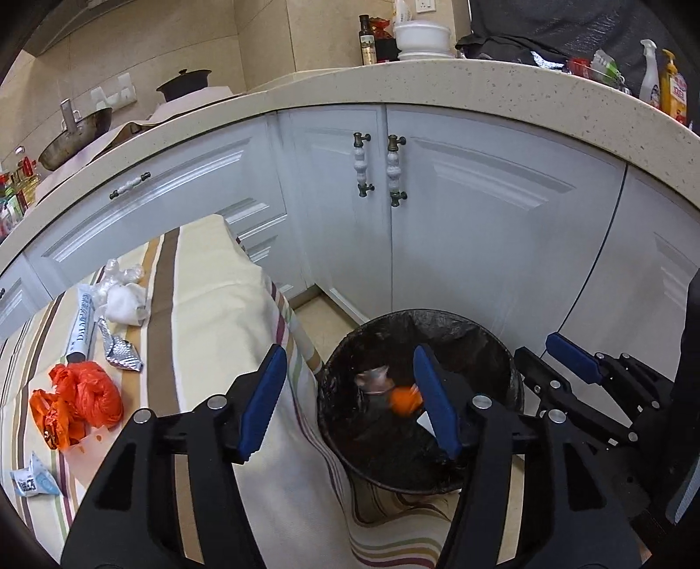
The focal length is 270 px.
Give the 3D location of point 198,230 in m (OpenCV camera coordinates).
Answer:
(-0.217, -0.074, 0.336)

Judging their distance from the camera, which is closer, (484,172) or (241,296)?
(241,296)

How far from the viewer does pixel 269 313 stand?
0.762ft

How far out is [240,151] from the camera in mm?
599

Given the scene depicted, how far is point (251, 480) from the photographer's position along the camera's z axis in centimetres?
10.6

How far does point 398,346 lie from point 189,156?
62.8cm

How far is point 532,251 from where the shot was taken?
281 millimetres

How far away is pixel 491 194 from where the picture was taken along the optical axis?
0.29 meters

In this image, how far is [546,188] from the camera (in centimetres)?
22.7

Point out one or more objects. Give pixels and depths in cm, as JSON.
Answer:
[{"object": "speckled counter", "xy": [438, 83], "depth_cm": 23.3}]

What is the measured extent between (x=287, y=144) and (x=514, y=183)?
58.6 centimetres

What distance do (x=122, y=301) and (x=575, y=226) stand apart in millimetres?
468

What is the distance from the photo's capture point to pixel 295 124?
1.841 ft

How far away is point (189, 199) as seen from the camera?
57.4 centimetres

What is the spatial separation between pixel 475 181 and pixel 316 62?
69.1 centimetres

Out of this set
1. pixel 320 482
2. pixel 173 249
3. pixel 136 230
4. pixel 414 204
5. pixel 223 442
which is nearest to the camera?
pixel 223 442

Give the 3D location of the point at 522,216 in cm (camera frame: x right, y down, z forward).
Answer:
(20.6, -8.0, 27.2)

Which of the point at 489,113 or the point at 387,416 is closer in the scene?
the point at 489,113
